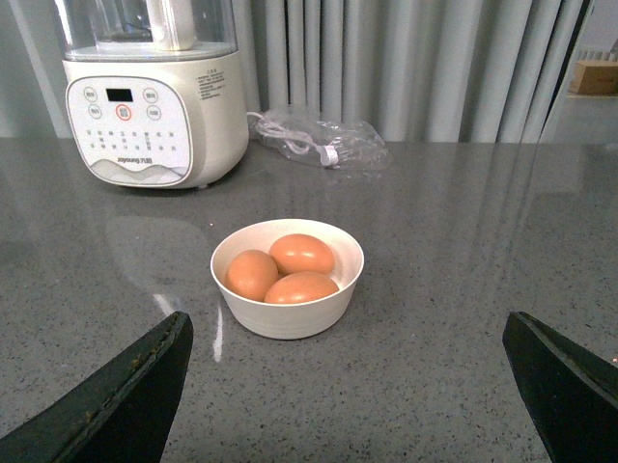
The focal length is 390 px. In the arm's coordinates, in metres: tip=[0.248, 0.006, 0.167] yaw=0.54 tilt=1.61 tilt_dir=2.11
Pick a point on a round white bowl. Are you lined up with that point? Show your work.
Round white bowl: at (287, 316)
Where the gripper would land if lowered vertically: below the image
Offset right in the image ≈ -0.027 m
Offset up in the image ≈ 0.130 m
Image right, in the arm's axes = (cos(yaw), sin(yaw)) = (cos(0.54), sin(0.54)) = (0.858, 0.514)
Image up, in the arm's axes = (-sin(yaw), cos(yaw)) = (-0.514, 0.858)
Move = offset right × image right + offset up × image up = -0.027 × (0.858, 0.514) + 0.130 × (-0.514, 0.858) = (-0.090, 0.098) m
New position = tip + move = (0.248, 0.006) + (-0.090, 0.098) = (0.158, 0.104) m
Distance to move = √((-0.090)² + 0.098²) = 0.133 m
Lined up (within 0.02 m)? 0.133 ≥ 0.02, so no
